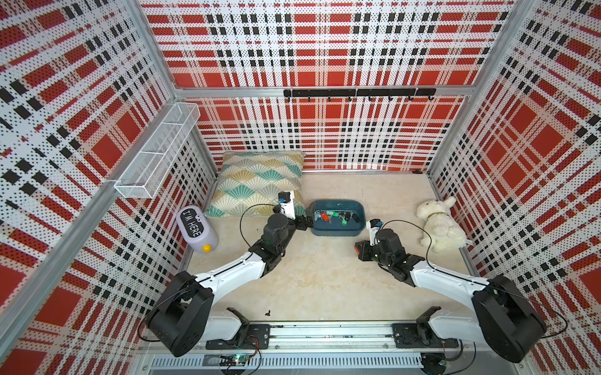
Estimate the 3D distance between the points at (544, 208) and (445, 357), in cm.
53.8
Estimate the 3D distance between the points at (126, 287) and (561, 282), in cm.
123.9
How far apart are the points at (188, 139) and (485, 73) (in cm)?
124.5
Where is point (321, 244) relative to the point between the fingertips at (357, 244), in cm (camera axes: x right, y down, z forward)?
-13.8, 1.7, 7.6
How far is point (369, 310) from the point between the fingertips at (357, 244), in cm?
23.0
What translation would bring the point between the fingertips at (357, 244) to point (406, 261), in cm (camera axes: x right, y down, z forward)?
9.8, -0.4, -23.6
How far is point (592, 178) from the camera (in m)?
0.553
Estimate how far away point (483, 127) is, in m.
0.907
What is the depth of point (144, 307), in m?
0.762
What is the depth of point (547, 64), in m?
0.658
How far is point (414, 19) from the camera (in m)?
0.748
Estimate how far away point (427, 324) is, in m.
0.644
